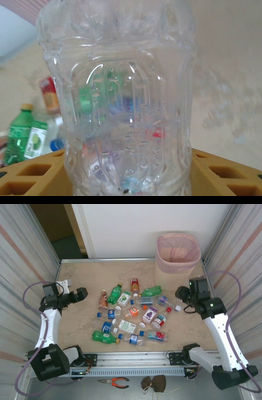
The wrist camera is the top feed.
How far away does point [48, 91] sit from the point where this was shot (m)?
0.408 m
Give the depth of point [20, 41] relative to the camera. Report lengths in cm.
67.2 cm
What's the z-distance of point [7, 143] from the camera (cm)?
42.4 cm
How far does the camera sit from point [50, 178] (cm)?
6.1 cm
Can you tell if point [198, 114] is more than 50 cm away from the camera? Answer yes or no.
No
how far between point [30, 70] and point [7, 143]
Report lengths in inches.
9.6 in
